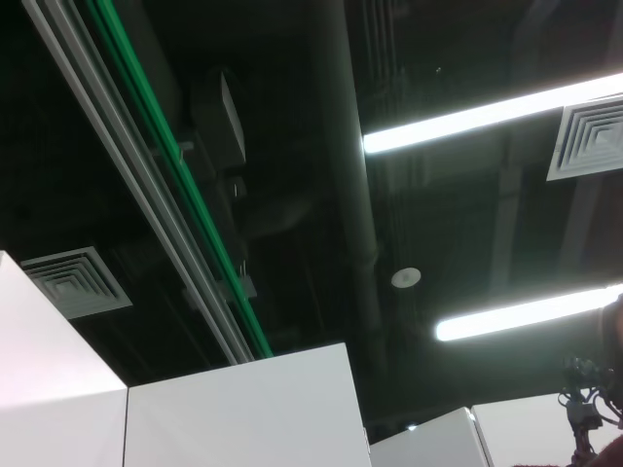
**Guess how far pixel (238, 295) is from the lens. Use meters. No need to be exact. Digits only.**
3.16

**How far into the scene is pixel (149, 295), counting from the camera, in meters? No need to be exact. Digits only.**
3.05

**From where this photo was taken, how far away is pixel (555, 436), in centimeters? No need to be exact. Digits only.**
136

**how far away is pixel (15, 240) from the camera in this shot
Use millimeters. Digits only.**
2671

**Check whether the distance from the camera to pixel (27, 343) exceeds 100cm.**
no

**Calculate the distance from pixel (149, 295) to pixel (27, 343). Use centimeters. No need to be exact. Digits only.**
232

